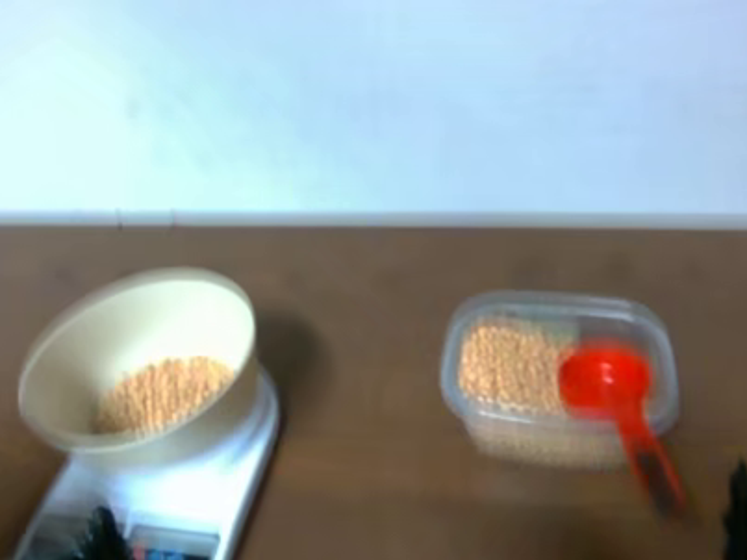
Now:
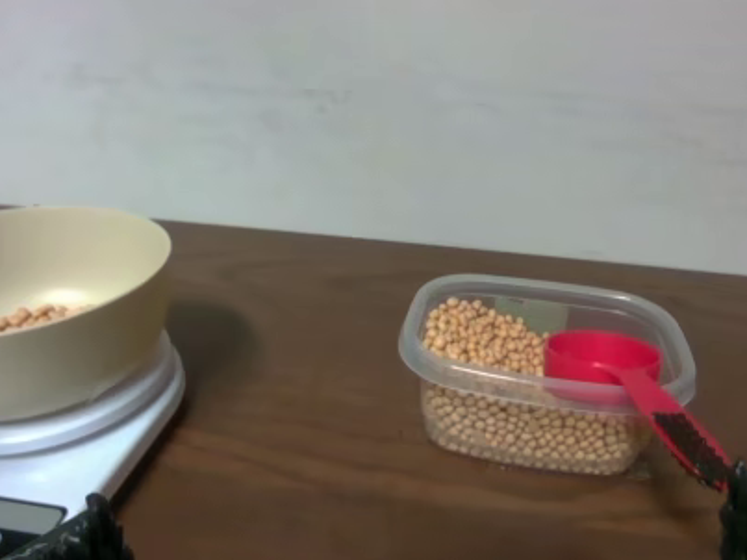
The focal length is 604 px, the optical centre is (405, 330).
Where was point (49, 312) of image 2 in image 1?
[168, 367]
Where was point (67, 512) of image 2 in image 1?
[220, 538]
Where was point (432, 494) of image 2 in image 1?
[476, 492]
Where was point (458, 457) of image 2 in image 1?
[496, 460]
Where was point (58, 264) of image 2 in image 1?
[165, 322]
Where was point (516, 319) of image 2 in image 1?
[536, 338]
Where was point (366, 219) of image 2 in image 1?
[405, 207]
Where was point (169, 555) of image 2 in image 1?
[294, 556]
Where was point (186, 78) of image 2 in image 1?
[228, 104]
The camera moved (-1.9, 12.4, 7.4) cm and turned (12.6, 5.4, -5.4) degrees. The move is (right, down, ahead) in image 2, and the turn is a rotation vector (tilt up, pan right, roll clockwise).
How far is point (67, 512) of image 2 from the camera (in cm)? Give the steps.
Same point in image 1: (220, 538)
Lens distortion: small
With the camera's turn undone = (220, 538) rotated by (-12.6, -5.4, 5.4) degrees = (102, 688)
Disparity in y = 688 - 512 = 176 px
Pixels from centre = 688 - 330 = 358 px
Depth = (focal length * move down - pixels from centre * move ahead) / disparity = (604 * 12.4 - 358 * 7.4) / 176 = (7489.6 - 2649.2) / 176 = 4840.4 / 176 = 27.5 cm
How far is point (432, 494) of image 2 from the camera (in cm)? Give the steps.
Same point in image 1: (476, 492)
Lens distortion: small
With the camera's turn undone = (476, 492) rotated by (-12.6, -5.4, 5.4) degrees = (399, 648)
Disparity in y = 648 - 494 = 154 px
Pixels from centre = 648 - 330 = 318 px
Depth = (focal length * move down - pixels from centre * move ahead) / disparity = (604 * 12.4 - 318 * 7.4) / 154 = (7489.6 - 2353.2) / 154 = 5136.4 / 154 = 33.4 cm
